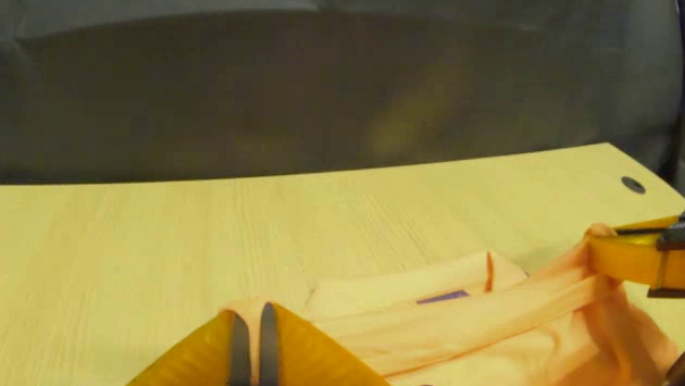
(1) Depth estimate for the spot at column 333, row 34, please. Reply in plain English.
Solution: The distance from the camera to the spot at column 333, row 34 is 30 cm.
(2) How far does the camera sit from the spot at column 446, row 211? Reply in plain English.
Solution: Looking through the camera, the spot at column 446, row 211 is about 34 cm away.
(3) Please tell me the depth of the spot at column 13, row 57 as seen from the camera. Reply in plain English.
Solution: The distance from the camera to the spot at column 13, row 57 comes out to 21 cm.
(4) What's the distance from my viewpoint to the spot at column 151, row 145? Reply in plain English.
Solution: Looking through the camera, the spot at column 151, row 145 is about 31 cm away.
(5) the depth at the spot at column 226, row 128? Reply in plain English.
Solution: The spot at column 226, row 128 has a depth from the camera of 33 cm.
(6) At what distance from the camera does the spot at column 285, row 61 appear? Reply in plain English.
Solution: The estimated depth of the spot at column 285, row 61 from the camera is 30 cm.
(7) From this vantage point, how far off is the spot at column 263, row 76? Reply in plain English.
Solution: The image puts the spot at column 263, row 76 at a depth of 31 cm.
